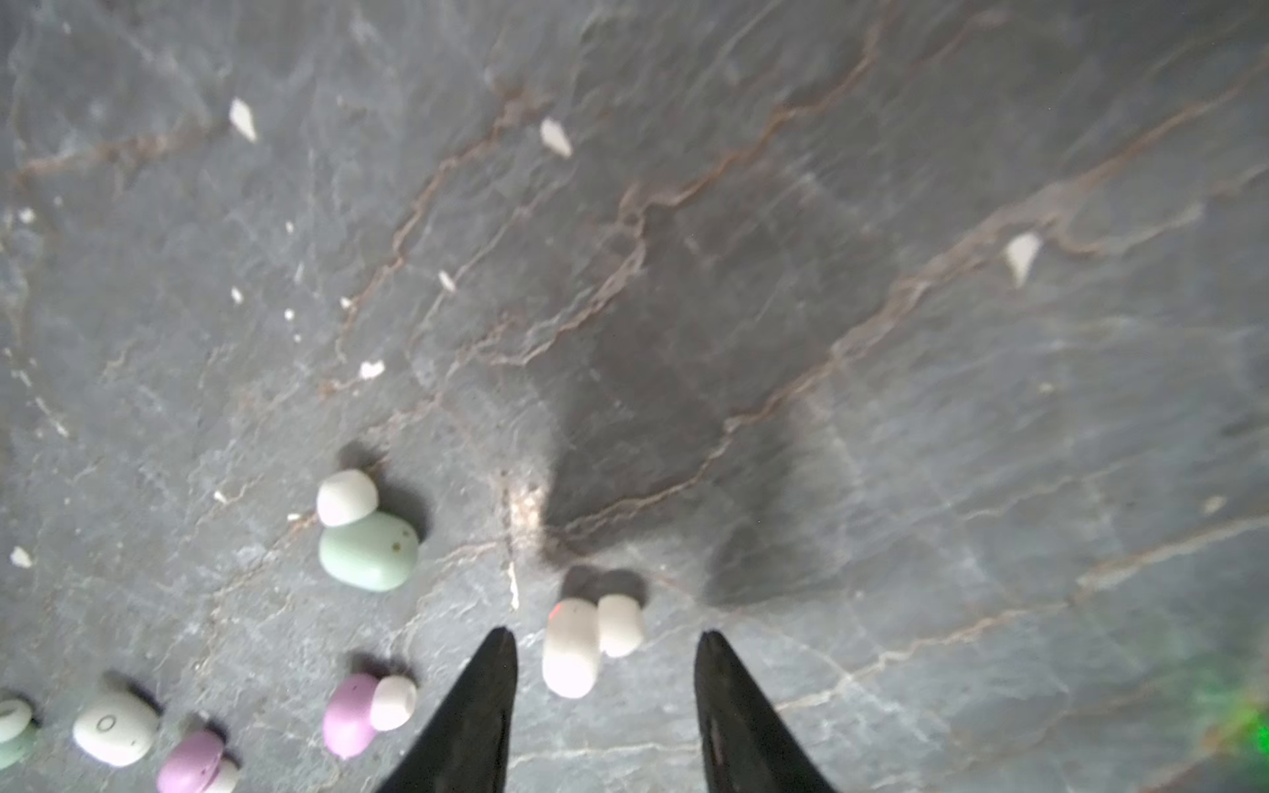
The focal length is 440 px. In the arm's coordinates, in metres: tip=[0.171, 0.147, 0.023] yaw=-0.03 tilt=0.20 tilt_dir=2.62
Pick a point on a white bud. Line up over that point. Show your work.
White bud: at (569, 649)
Going straight down, the gripper lands at: (613, 599)
Gap right in the picture ≈ -0.008 m
Gap up in the picture ≈ -0.005 m
Picture right, in the arm's axes = (cos(yaw), sin(yaw)) = (cos(-0.03), sin(-0.03)) = (1.000, -0.030)
Picture up, in the arm's axes = (-sin(yaw), cos(yaw)) = (0.030, 1.000)
Move = gap right × picture right + gap up × picture up = -0.008 × (1.000, -0.030) + (-0.005) × (0.030, 1.000) = (-0.008, -0.005) m
Goal = tip + move = (0.171, 0.147) + (-0.008, -0.005) = (0.163, 0.142) m
Distance to move = √((-0.008)² + (-0.005)²) = 0.009 m
Lined up before the move (within 0.02 m)? 0.009 < 0.02, so yes
